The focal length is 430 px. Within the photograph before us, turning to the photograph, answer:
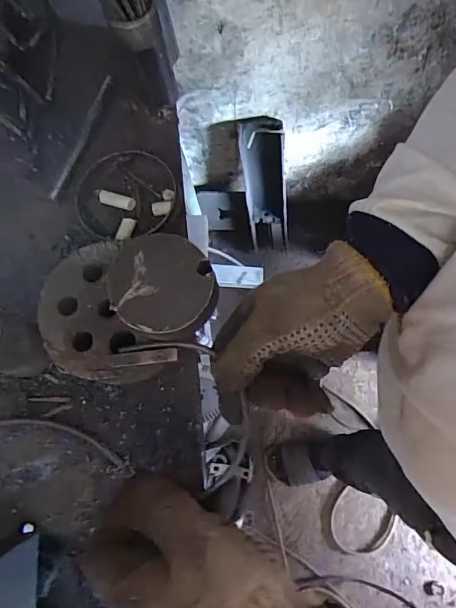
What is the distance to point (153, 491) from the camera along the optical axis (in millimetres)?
267

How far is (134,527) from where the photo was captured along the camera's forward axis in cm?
25.7

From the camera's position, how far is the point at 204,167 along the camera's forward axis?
1097 millimetres

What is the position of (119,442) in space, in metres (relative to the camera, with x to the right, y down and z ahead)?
(-0.085, 0.108, 0.344)

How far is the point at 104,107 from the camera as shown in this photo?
0.421m

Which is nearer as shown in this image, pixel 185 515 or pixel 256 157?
pixel 185 515

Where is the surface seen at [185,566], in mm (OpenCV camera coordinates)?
(-21, 134, 224)

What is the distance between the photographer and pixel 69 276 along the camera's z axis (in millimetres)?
336

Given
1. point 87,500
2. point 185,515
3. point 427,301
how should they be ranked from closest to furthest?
point 185,515 < point 427,301 < point 87,500

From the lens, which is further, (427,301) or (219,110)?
(219,110)

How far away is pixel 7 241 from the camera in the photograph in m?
0.403

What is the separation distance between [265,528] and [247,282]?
63.2 centimetres

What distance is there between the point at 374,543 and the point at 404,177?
1.100 m

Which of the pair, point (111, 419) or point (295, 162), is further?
point (295, 162)

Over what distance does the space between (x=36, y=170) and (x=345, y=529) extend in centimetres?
110.2

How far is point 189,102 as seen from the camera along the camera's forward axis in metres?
0.876

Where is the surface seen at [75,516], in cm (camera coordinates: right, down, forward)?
(-11.5, 16.0, 33.5)

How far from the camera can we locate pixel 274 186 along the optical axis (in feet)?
3.452

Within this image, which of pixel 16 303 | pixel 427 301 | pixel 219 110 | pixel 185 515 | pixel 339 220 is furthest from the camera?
pixel 339 220

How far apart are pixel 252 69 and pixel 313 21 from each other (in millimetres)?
140

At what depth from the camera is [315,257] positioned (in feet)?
4.280

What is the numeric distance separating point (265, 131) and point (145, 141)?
564mm

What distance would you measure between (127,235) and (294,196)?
0.928m
